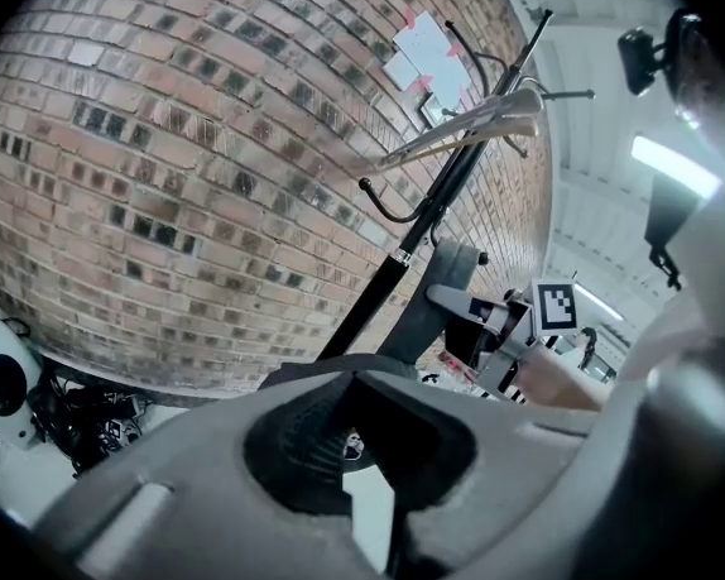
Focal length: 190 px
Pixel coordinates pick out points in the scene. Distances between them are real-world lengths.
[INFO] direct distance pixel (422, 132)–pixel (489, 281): 132.0 centimeters
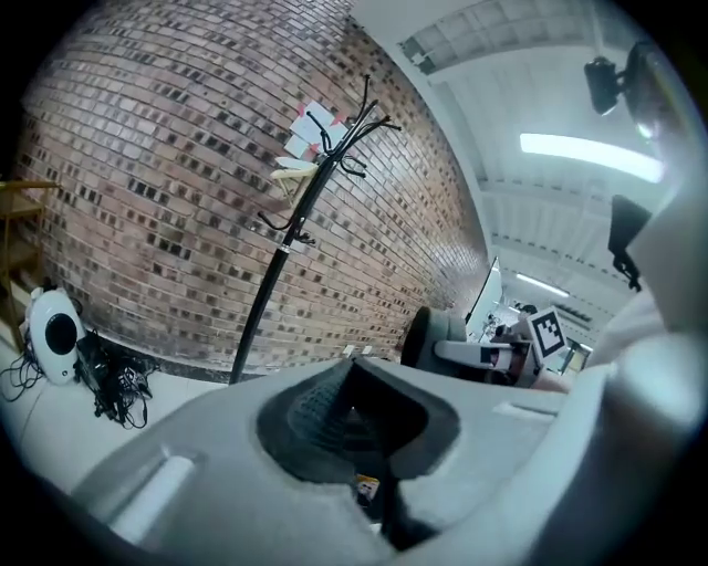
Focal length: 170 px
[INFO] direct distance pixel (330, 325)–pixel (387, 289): 55.1 centimeters
